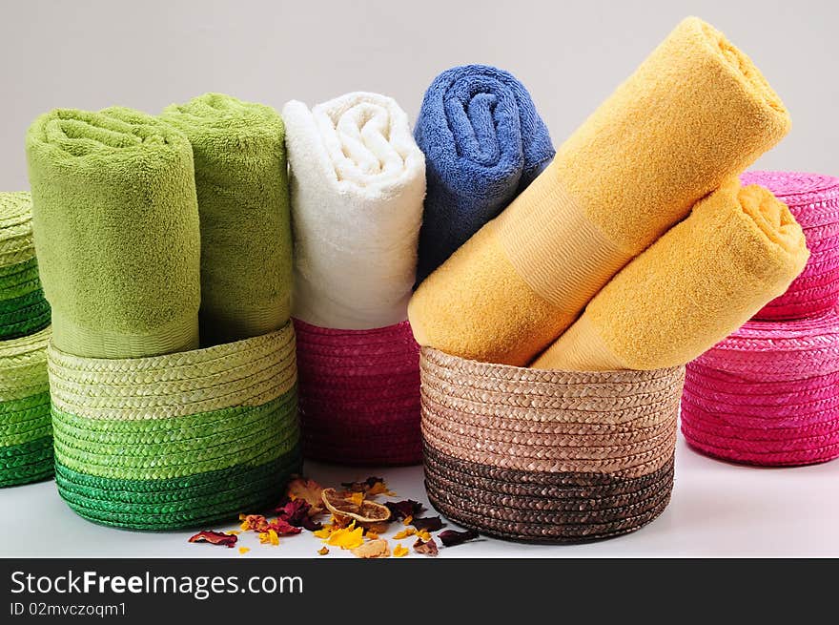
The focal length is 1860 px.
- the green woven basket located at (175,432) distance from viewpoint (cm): 169
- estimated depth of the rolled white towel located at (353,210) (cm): 167
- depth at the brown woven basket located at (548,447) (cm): 165
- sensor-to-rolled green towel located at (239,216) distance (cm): 168
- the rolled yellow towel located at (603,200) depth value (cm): 159
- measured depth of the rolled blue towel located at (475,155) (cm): 167
